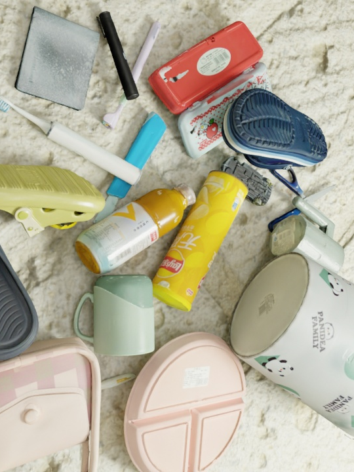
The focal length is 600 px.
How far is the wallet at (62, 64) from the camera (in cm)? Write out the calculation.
Edges: (67, 19), (47, 100)
Physical size parallel to the image plane ≈ 11.5 cm
Size in the image = √((67 − 47)² + (100 − 19)²) = 83 px
Distance = focal length × physical size / size in the image = 600 × 11.5 / 83 = 83.1 cm
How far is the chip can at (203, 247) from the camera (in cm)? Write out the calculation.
Edges: (230, 174), (166, 304)
Physical size parallel to the image plane ≈ 22.0 cm
Size in the image = √((230 − 166)² + (304 − 174)²) = 145 px
Distance = focal length × physical size / size in the image = 600 × 22.0 / 145 = 91.0 cm
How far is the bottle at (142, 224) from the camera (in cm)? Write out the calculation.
Edges: (82, 262), (192, 189)
Physical size parallel to the image plane ≈ 18.9 cm
Size in the image = √((192 − 82)² + (262 − 189)²) = 132 px
Distance = focal length × physical size / size in the image = 600 × 18.9 / 132 = 85.9 cm
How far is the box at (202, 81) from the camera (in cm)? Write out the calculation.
Edges: (168, 109), (263, 50)
Physical size parallel to the image plane ≈ 17.7 cm
Size in the image = √((263 − 168)² + (109 − 50)²) = 112 px
Distance = focal length × physical size / size in the image = 600 × 17.7 / 112 = 94.8 cm
